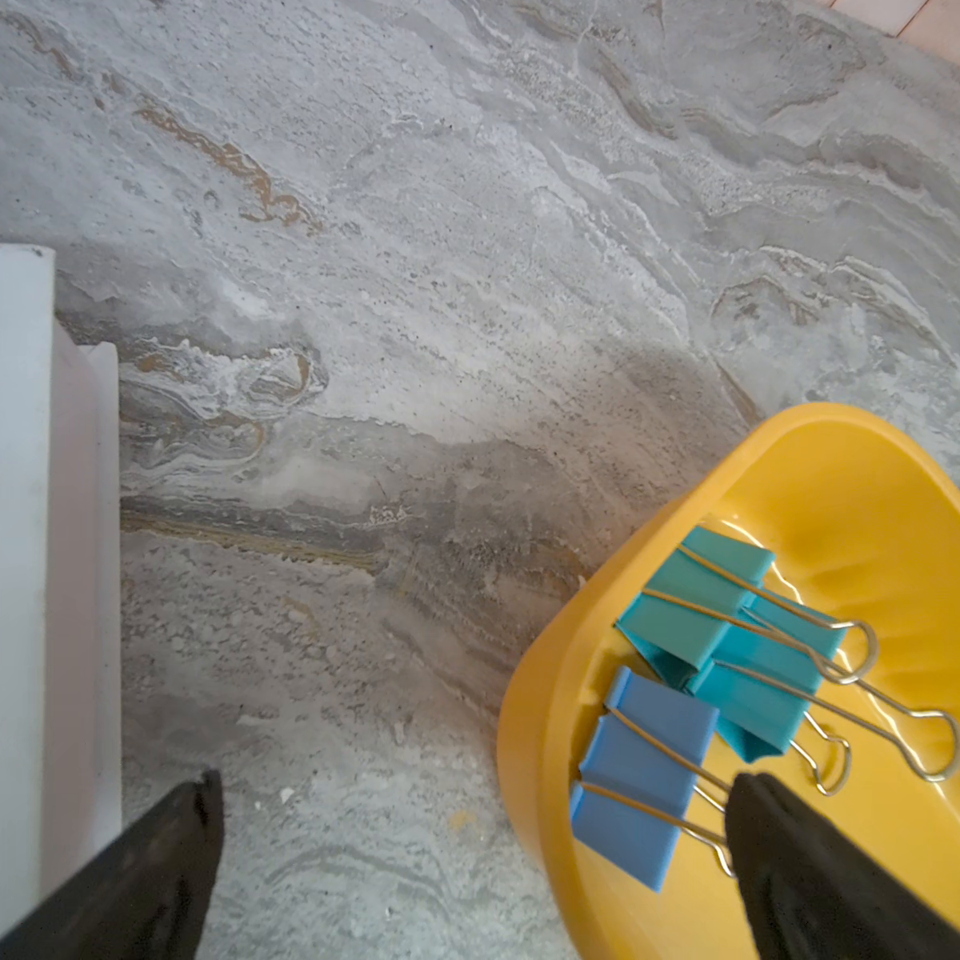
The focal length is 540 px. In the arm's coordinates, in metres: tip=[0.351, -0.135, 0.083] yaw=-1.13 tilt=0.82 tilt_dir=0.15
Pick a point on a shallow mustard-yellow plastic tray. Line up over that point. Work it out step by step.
Shallow mustard-yellow plastic tray: at (925, 498)
Where the gripper would land: (409, 740)
Offset right in the image ≈ 0.133 m
Offset up in the image ≈ 0.062 m
Image right, in the arm's axes = (cos(yaw), sin(yaw)) = (cos(-1.13), sin(-1.13)) = (0.427, -0.904)
Image up, in the arm's axes = (-sin(yaw), cos(yaw)) = (0.904, 0.427)
Move = offset right × image right + offset up × image up = 0.133 × (0.427, -0.904) + 0.062 × (0.904, 0.427) = (0.113, -0.094) m
Goal = tip + move = (0.351, -0.135) + (0.113, -0.094) = (0.464, -0.229) m
Length of the move = √(0.113² + (-0.094)²) = 0.147 m
Already lined up (within 0.02 m)? 0.147 ≥ 0.02, so no
